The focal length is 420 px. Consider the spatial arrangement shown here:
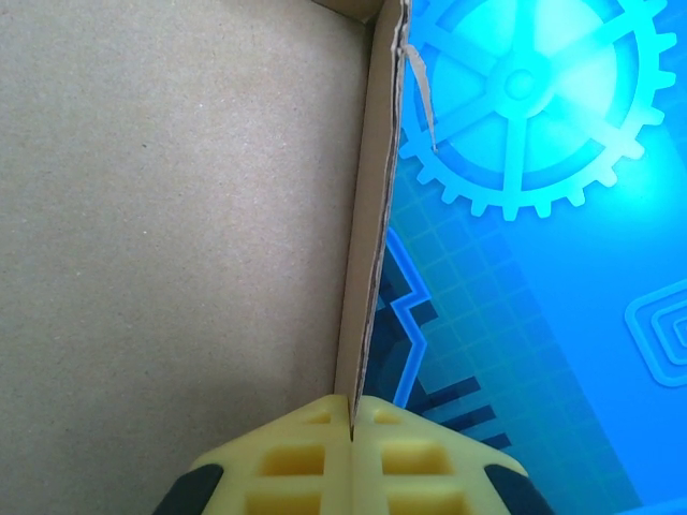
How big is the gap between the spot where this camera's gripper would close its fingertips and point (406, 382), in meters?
0.477

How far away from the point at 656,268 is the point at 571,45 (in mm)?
256

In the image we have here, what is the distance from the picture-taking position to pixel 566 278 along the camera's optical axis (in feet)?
1.579

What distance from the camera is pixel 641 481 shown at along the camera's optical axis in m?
0.510

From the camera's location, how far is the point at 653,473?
0.505 meters

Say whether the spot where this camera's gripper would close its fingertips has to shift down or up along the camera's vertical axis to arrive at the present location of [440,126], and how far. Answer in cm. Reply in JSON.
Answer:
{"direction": "up", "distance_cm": 18.9}

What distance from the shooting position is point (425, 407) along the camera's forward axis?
0.549 metres

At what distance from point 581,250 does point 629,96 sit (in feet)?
0.544

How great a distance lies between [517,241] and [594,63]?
0.198m

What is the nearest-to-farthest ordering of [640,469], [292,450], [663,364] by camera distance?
1. [292,450]
2. [663,364]
3. [640,469]

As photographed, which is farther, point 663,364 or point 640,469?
point 640,469

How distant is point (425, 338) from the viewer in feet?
1.741

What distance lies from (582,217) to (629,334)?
5.81 inches

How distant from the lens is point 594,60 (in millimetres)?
428

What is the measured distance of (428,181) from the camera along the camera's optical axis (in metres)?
0.491

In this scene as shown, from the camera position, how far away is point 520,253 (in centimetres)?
48.7

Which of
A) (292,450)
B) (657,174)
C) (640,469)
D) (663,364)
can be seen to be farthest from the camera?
(640,469)

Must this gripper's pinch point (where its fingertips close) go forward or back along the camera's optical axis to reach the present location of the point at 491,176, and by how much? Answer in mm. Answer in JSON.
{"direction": "forward", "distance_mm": 383}

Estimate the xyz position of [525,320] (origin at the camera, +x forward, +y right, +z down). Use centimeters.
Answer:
(50.1, 21.6, 7.0)

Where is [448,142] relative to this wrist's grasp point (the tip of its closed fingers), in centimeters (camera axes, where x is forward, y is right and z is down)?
(38.5, 11.6, -17.1)

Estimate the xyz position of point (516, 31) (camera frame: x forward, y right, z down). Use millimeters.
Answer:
(439, 181, -243)

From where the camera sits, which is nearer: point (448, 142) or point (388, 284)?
point (448, 142)

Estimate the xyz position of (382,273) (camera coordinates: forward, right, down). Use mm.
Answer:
(525, 47, 14)

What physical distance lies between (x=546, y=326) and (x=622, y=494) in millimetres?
238

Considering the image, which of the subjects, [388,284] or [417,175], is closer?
[417,175]

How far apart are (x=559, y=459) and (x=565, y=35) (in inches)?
19.50

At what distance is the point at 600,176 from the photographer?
449 millimetres
